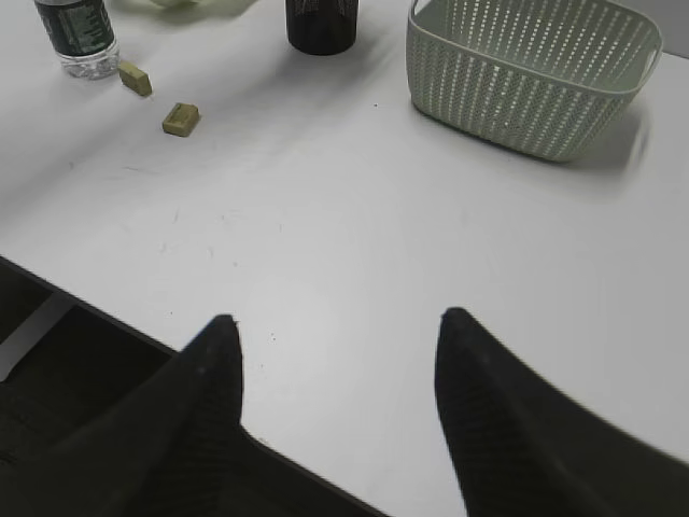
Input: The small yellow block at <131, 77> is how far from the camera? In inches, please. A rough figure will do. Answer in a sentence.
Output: By my estimate, the small yellow block at <131, 77> is 20 inches from the camera.
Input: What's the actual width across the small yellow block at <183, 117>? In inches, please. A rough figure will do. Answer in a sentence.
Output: A gripper closing on the small yellow block at <183, 117> needs an opening of about 1 inch.
